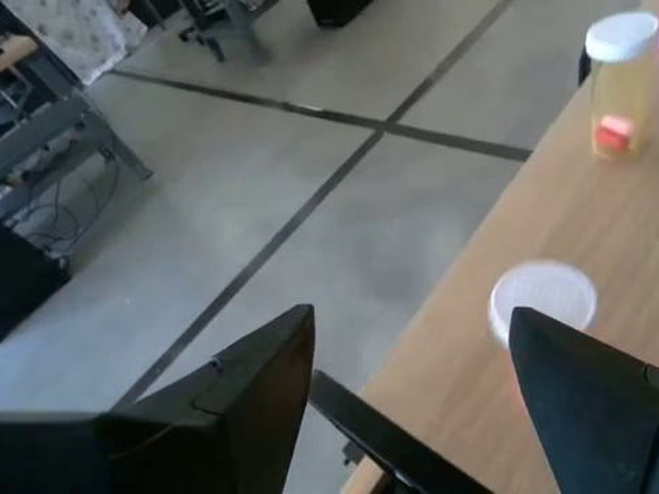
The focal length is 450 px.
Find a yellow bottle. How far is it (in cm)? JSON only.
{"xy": [619, 40], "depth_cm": 18.0}
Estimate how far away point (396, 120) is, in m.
2.12
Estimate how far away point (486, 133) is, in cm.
182.8
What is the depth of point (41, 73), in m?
2.23
